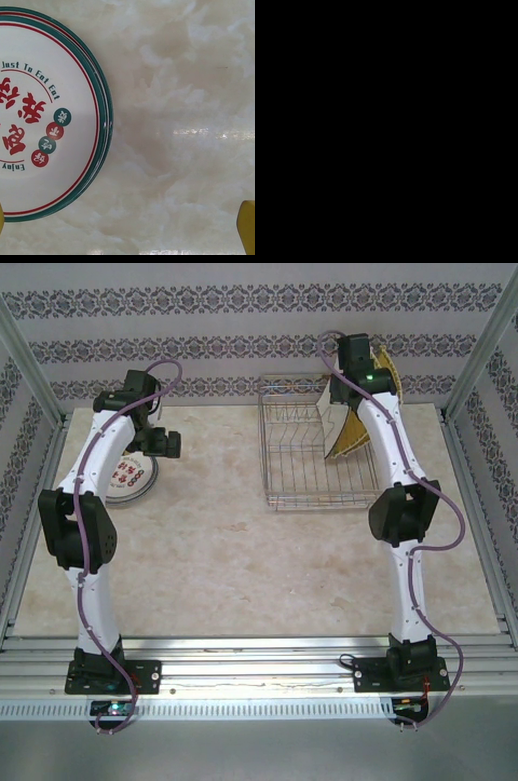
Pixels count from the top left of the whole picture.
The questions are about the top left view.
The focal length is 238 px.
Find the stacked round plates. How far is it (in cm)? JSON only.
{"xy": [14, 111], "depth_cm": 21.7}
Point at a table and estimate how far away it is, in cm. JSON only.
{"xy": [206, 98], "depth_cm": 23.4}
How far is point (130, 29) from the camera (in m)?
0.23
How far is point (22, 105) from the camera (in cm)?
21.6
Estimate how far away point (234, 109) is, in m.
0.23
